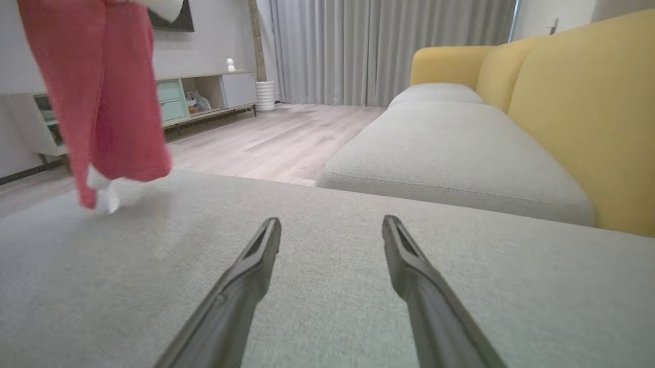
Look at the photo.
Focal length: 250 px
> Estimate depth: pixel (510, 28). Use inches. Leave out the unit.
102.7
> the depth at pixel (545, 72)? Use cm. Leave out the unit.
86.5
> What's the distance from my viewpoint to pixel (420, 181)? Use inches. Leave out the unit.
20.2
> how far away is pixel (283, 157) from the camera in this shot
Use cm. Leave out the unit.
171.2
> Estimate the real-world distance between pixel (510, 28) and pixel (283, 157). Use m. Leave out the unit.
2.894
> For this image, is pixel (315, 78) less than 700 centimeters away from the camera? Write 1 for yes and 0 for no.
1
